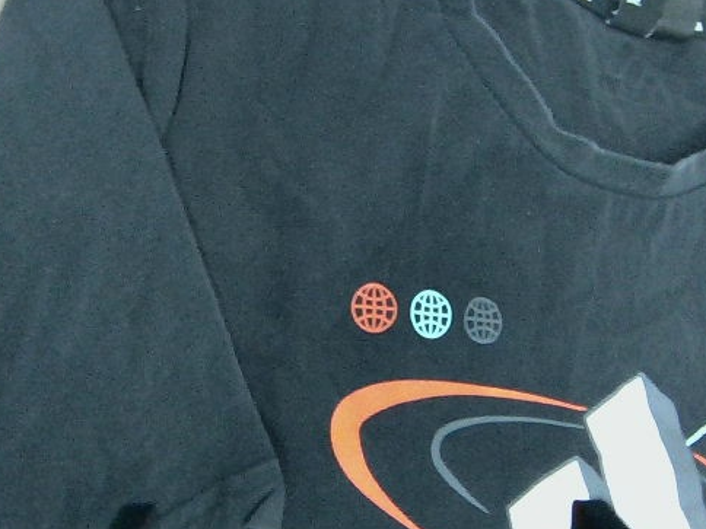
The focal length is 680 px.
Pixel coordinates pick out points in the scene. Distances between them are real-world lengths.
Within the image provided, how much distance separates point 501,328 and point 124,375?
0.136m

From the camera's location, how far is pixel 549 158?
275 millimetres

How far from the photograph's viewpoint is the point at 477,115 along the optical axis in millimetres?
274

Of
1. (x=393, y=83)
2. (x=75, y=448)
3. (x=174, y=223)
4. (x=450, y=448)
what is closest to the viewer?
(x=75, y=448)

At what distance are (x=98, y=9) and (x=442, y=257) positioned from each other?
5.80 inches

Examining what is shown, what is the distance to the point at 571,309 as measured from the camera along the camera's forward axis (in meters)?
0.271

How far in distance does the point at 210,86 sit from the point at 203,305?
0.264 feet

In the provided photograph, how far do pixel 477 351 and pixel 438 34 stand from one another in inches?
5.27

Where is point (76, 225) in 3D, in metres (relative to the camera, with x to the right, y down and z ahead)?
(-0.085, -0.012, 0.205)

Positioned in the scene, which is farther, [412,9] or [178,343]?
[412,9]

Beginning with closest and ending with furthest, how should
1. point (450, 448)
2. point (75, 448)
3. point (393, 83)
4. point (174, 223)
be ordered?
point (75, 448), point (174, 223), point (450, 448), point (393, 83)

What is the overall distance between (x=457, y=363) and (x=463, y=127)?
0.093 m

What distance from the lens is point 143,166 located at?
219 mm

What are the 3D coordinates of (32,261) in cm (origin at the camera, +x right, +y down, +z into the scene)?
(-9.6, -0.1, 19.7)

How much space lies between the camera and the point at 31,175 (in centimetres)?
20.3

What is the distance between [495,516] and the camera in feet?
0.798

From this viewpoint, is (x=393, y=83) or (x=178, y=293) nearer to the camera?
(x=178, y=293)

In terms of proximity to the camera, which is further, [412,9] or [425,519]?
[412,9]

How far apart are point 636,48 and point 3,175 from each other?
263 millimetres

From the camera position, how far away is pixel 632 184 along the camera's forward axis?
290 millimetres

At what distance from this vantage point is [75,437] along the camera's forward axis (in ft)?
0.633

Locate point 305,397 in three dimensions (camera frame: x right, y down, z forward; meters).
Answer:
(-0.015, 0.043, 0.220)

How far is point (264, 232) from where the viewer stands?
9.01 inches
